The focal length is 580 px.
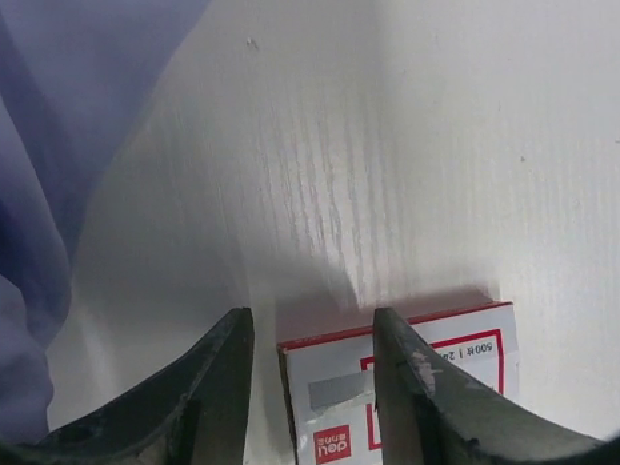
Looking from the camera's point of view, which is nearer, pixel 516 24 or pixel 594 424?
pixel 516 24

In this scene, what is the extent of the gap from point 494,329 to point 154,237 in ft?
0.32

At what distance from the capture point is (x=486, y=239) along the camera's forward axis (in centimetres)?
16.8

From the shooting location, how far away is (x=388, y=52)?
0.491ft

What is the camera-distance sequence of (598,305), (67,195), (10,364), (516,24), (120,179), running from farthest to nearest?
(598,305)
(516,24)
(120,179)
(67,195)
(10,364)

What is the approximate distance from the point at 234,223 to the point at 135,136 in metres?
0.03

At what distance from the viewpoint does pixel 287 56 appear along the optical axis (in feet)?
0.47

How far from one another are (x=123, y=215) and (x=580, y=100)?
0.13 m

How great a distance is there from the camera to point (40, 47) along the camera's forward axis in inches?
3.47

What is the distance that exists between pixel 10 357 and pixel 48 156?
0.04 m

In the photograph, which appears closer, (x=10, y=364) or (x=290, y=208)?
(x=10, y=364)

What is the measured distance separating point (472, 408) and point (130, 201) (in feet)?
0.31

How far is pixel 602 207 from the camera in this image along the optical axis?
0.583 feet

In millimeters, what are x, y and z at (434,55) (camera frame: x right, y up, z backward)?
(33, 47, -153)

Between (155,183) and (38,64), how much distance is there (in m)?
0.05

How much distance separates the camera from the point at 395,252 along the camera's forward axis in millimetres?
161

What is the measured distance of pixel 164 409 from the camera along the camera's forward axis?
0.08 meters

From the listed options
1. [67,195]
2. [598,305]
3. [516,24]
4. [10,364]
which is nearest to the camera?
[10,364]

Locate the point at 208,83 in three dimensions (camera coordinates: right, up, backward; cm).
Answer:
(-2.4, 3.6, -13.9)

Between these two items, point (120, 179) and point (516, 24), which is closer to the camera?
point (120, 179)

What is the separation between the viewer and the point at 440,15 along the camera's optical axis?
0.497 feet

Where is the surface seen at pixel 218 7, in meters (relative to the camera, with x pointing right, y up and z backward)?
(-0.022, 0.053, -0.136)

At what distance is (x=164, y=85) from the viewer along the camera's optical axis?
13.6 cm
